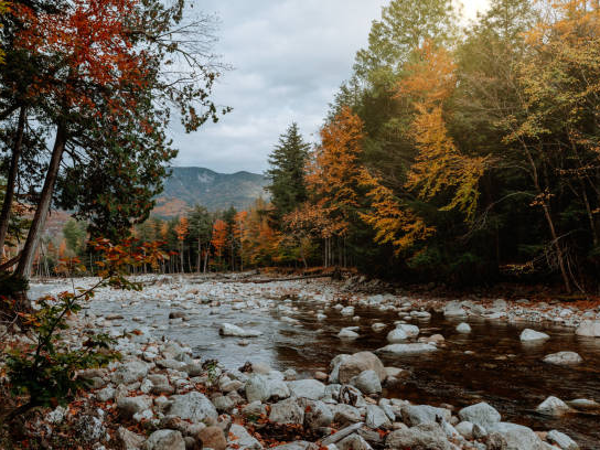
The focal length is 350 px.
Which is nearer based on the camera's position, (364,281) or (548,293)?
(548,293)

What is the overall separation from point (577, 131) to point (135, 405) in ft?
46.0

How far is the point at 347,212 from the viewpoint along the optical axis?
2057 centimetres

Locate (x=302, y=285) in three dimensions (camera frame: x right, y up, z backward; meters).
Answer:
(0.18, -4.48, -25.79)

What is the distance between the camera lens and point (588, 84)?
35.3 feet

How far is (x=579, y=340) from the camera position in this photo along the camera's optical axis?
8297 millimetres

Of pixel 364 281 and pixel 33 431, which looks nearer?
pixel 33 431

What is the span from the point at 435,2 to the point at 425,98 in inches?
267

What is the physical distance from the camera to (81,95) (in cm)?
694

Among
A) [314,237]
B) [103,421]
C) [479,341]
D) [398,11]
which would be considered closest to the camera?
[103,421]

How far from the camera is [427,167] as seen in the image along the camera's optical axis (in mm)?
14391

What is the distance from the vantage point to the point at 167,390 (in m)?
4.69

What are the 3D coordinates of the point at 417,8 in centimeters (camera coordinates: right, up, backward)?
(661, 1223, -1975)

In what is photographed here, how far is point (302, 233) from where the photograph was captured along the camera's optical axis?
2638 cm

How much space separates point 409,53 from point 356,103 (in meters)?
5.20

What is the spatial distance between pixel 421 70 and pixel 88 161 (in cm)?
1489

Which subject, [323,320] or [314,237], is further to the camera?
[314,237]

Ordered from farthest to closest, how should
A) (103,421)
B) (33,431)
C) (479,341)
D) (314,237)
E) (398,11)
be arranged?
(314,237), (398,11), (479,341), (103,421), (33,431)

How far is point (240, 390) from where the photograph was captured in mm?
4959

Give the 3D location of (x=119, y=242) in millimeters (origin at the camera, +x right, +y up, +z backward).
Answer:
(-1743, -165, -3280)

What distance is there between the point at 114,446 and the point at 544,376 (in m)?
6.49

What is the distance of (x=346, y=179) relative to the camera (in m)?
21.1

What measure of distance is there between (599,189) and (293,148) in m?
25.6
